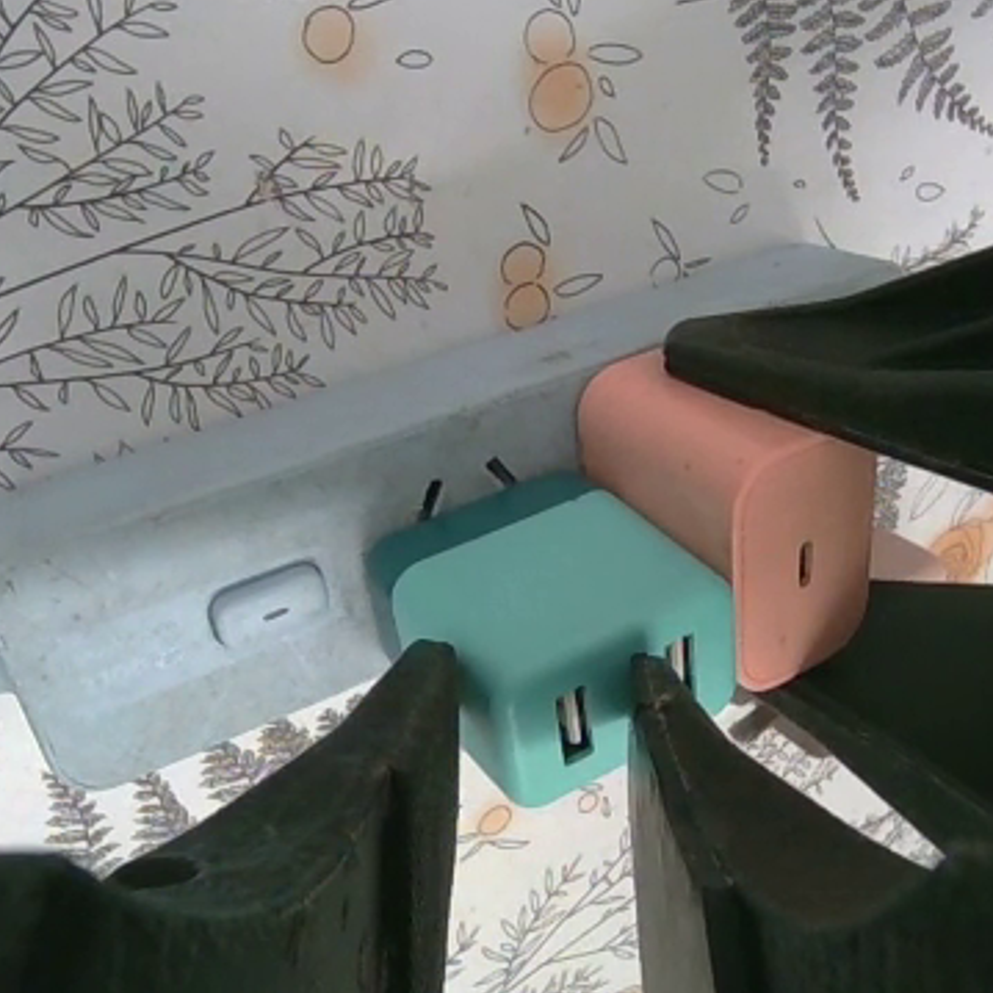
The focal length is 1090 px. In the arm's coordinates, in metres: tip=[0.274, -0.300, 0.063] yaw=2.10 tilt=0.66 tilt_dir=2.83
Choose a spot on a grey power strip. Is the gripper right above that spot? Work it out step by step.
Grey power strip: pixel (178, 604)
Going straight down, the gripper lands at: (535, 669)
Offset right in the image ≈ -0.039 m
Offset up in the image ≈ 0.003 m
Image right, in the arm's axes = (cos(yaw), sin(yaw)) = (cos(2.10), sin(2.10)) = (-0.505, 0.863)
Image up, in the arm's axes = (-sin(yaw), cos(yaw)) = (-0.863, -0.505)
Move = offset right · image right + offset up · image up = -0.039 · (-0.505, 0.863) + 0.003 · (-0.863, -0.505) = (0.017, -0.035) m
Goal = tip + move = (0.274, -0.300) + (0.017, -0.035) = (0.291, -0.335) m
Length of the move = √(0.017² + (-0.035)²) = 0.039 m
Lined up (within 0.02 m)? 0.039 ≥ 0.02, so no
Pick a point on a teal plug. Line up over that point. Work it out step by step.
Teal plug: pixel (537, 615)
Going straight down, the gripper lands at: (535, 669)
Offset right in the image ≈ 0.003 m
Offset up in the image ≈ 0.007 m
Image right, in the arm's axes = (cos(yaw), sin(yaw)) = (cos(2.10), sin(2.10)) = (-0.505, 0.863)
Image up, in the arm's axes = (-sin(yaw), cos(yaw)) = (-0.863, -0.505)
Move = offset right · image right + offset up · image up = 0.003 · (-0.505, 0.863) + 0.007 · (-0.863, -0.505) = (-0.008, -0.001) m
Goal = tip + move = (0.274, -0.300) + (-0.008, -0.001) = (0.266, -0.301) m
Length of the move = √((-0.008)² + (-0.001)²) = 0.008 m
Already lined up (within 0.02 m)? 0.008 < 0.02, so yes
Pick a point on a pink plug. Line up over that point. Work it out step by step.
Pink plug: pixel (717, 518)
Going straight down, the gripper lands at: (535, 669)
Offset right in the image ≈ 0.029 m
Offset up in the image ≈ 0.016 m
Image right, in the arm's axes = (cos(yaw), sin(yaw)) = (cos(2.10), sin(2.10)) = (-0.505, 0.863)
Image up, in the arm's axes = (-sin(yaw), cos(yaw)) = (-0.863, -0.505)
Move = offset right · image right + offset up · image up = 0.029 · (-0.505, 0.863) + 0.016 · (-0.863, -0.505) = (-0.028, 0.017) m
Goal = tip + move = (0.274, -0.300) + (-0.028, 0.017) = (0.246, -0.283) m
Length of the move = √((-0.028)² + 0.017²) = 0.033 m
Already lined up (within 0.02 m)? 0.033 ≥ 0.02, so no
